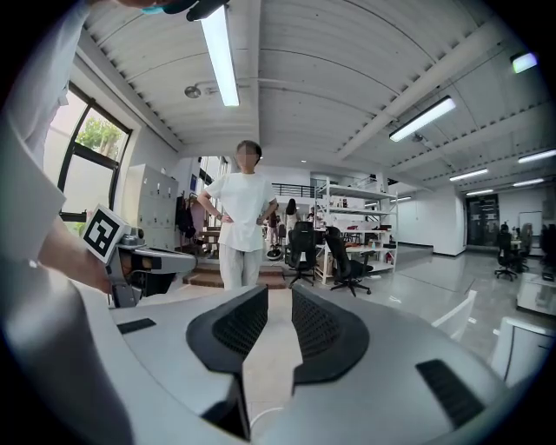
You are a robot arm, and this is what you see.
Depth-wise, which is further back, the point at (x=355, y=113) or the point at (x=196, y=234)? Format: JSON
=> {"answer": "point at (x=196, y=234)"}
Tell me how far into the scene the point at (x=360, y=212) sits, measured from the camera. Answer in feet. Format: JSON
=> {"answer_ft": 8.3}
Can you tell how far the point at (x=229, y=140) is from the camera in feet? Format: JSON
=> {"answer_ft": 8.1}
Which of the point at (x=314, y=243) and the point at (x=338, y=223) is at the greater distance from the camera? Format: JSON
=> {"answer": "point at (x=338, y=223)"}
